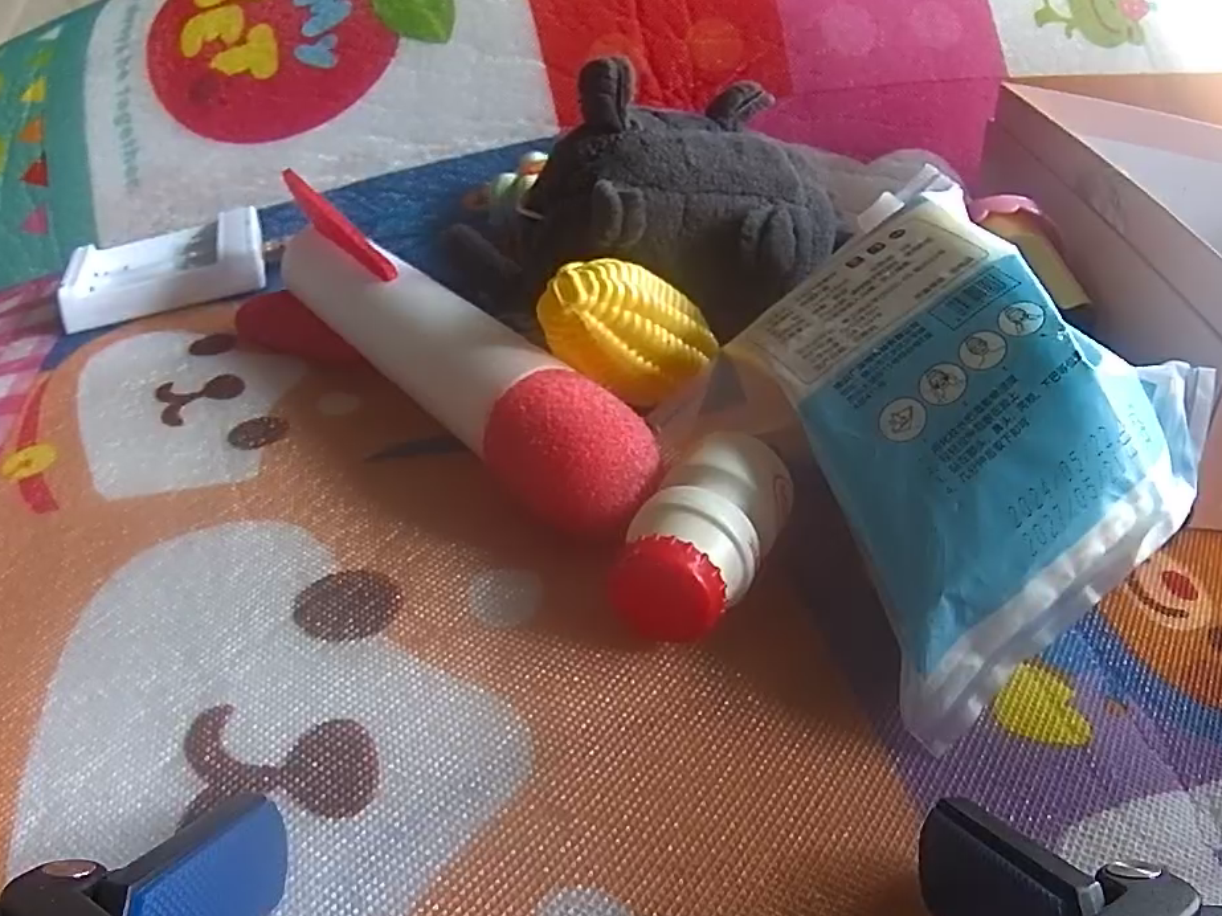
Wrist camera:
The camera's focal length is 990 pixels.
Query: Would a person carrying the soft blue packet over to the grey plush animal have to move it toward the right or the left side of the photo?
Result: left
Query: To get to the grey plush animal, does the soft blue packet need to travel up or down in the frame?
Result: up
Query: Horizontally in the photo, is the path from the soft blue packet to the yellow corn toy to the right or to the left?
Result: left
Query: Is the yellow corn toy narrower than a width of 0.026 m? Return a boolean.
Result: False
